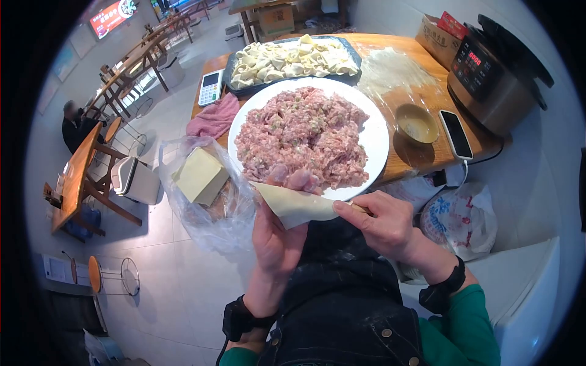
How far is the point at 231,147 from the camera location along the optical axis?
1.243ft

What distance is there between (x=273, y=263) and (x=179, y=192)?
0.29m

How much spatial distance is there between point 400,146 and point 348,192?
0.19 meters

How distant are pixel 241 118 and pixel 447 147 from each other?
1.819ft

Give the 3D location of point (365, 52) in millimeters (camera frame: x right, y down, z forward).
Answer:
(216, -530, 551)

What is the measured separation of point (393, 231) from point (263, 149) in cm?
25.3

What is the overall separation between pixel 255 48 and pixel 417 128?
1.899ft

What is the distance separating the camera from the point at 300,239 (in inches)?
9.69

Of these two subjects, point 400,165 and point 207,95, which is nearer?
point 400,165

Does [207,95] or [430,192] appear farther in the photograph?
[430,192]

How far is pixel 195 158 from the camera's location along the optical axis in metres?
0.35

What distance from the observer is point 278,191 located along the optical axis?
0.20 metres

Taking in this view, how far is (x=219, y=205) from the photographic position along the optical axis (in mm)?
360

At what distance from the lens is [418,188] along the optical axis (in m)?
0.81

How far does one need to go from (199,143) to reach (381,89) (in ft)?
1.68

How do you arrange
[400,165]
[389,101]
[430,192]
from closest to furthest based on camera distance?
1. [400,165]
2. [389,101]
3. [430,192]

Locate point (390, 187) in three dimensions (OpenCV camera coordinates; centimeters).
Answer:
(40.9, -1.5, 87.5)

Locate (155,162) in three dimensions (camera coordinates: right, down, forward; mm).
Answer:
(-1474, -269, 1346)

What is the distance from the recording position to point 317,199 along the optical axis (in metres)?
0.21

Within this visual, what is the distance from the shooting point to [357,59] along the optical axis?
0.47 meters

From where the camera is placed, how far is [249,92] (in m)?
0.46

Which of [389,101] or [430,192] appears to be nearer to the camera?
[389,101]

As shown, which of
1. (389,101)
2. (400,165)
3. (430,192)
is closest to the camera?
(400,165)
